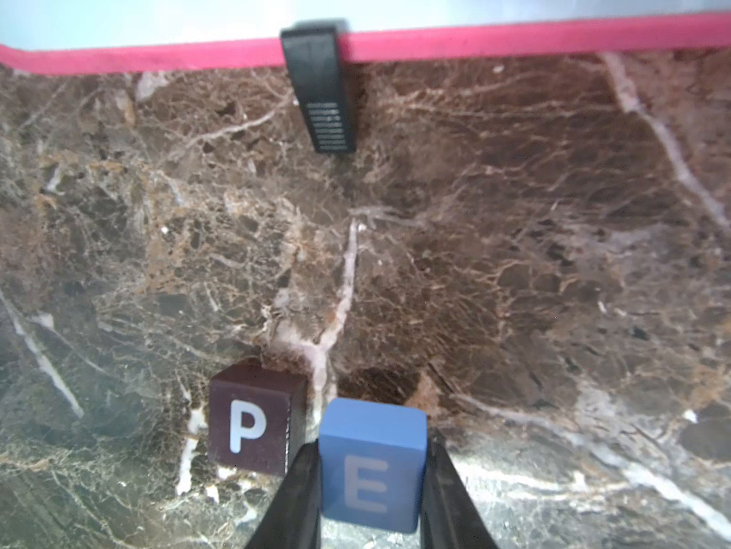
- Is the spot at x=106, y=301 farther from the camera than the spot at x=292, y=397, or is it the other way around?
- It's the spot at x=106, y=301.
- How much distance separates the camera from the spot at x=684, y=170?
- Depth: 3.4 inches.
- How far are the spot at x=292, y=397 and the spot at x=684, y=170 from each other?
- Best guess: 5.2 inches.
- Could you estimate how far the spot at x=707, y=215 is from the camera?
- About 3.4 inches from the camera.
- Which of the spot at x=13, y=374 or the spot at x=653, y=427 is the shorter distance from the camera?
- I'd say the spot at x=653, y=427.
